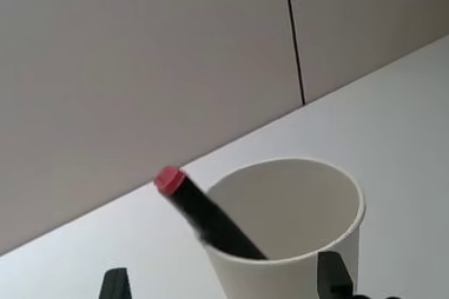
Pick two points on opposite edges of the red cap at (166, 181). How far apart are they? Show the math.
Actual span ≈ 1.3 cm
Edge pixels: (158, 190), (179, 169)
Span in pixels = sqrt((179 - 158)^2 + (190 - 169)^2) = 30 px
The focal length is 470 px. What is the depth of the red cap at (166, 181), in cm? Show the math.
Distance = focal length * actual span / span in pixels = 470 * 1.3 / 30 = 20.4 cm
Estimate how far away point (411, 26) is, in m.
0.630
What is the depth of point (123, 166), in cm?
46.7
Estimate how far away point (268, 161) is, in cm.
26.9
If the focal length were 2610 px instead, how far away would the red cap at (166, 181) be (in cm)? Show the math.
Distance = focal length * actual span / span in pixels = 2610 * 1.3 / 30 = 113.1 cm
